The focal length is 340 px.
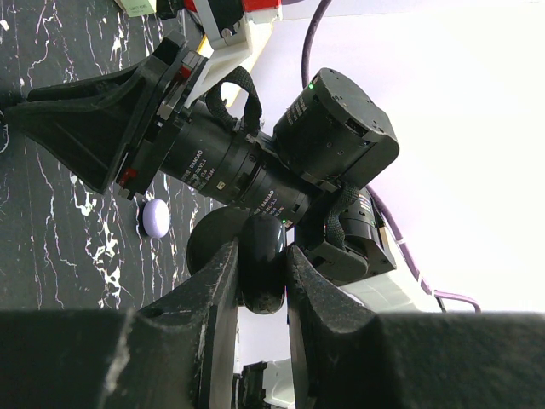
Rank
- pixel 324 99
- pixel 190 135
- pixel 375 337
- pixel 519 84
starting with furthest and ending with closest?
pixel 519 84, pixel 190 135, pixel 324 99, pixel 375 337

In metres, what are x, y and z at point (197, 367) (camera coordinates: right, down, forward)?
(-0.013, 0.031, 0.063)

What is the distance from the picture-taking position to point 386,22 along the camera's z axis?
2.607ft

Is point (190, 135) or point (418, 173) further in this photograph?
point (418, 173)

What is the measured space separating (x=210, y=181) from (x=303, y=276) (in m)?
0.137

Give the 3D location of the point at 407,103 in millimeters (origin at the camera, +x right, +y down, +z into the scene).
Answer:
(338, -247, 795)

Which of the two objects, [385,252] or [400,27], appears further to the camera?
[400,27]

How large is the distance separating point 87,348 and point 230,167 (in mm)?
194

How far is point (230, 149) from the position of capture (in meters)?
0.220

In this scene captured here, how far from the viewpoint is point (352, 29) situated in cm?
80.8

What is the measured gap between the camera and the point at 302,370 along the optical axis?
8.0 centimetres

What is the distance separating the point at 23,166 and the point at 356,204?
0.248m

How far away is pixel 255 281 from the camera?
13.3cm

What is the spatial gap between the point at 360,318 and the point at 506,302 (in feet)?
3.024

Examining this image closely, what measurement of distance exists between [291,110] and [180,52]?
77 millimetres

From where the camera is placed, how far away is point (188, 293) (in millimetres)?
89

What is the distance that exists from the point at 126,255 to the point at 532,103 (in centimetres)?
90.0

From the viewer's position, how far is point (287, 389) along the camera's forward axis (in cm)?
52.3

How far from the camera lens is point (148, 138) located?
20.2 centimetres

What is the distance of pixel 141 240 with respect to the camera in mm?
402

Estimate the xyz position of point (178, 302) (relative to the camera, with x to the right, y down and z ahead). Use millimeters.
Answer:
(-22, 24, 83)

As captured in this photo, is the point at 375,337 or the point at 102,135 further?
the point at 102,135

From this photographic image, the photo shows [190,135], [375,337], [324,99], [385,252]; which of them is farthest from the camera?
[385,252]
